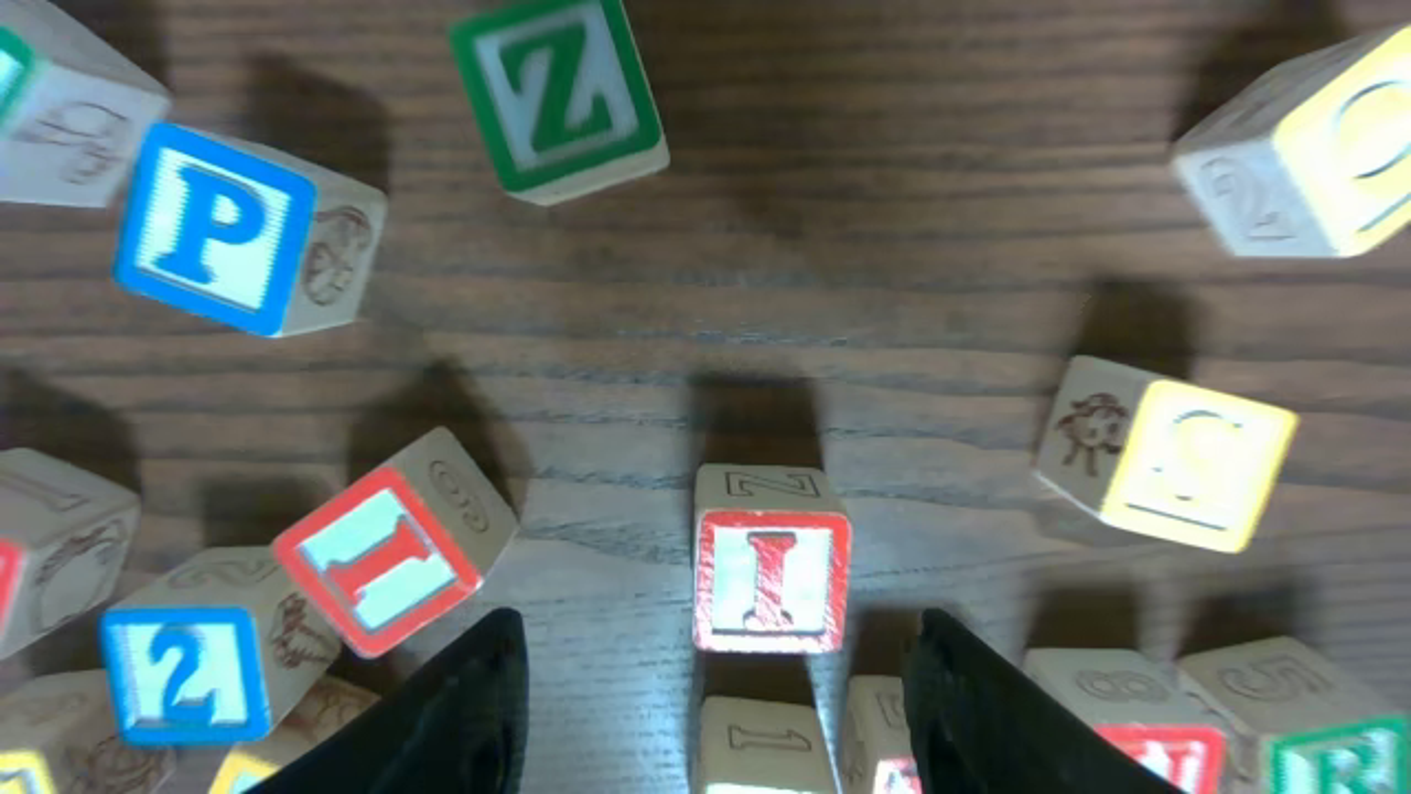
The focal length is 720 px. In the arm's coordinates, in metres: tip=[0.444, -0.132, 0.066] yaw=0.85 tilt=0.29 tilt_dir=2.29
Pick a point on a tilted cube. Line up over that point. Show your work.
Tilted cube: pixel (395, 548)
Going straight down, the gripper lands at: (696, 534)
Gap right in the image: about -0.057 m
Gap up in the image: about -0.003 m
Image right, in the arm's axes = (cos(yaw), sin(yaw)) = (cos(0.85), sin(0.85)) = (0.660, 0.751)
Image up, in the arm's axes = (-sin(yaw), cos(yaw)) = (-0.751, 0.660)
Move = gap right * image right + gap up * image up = -0.057 * (0.660, 0.751) + (-0.003) * (-0.751, 0.660) = (-0.035, -0.045) m
New position = tip + move = (0.444, -0.132) + (-0.035, -0.045) = (0.409, -0.177) m
Length of the move = sqrt((-0.035)^2 + (-0.045)^2) = 0.057 m
Already lined up (within 0.02 m)? 0.057 >= 0.02, so no
